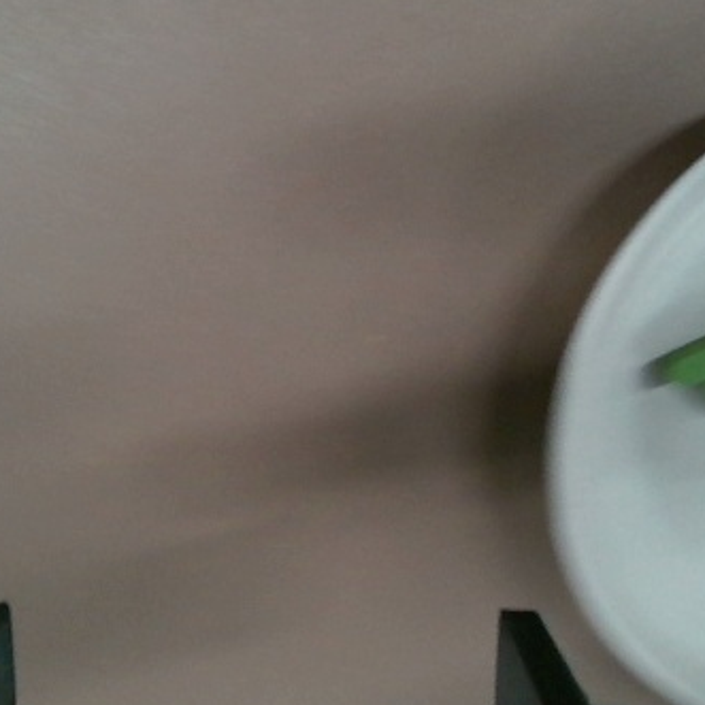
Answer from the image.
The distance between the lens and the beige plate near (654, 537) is 23.9cm.
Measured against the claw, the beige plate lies right.
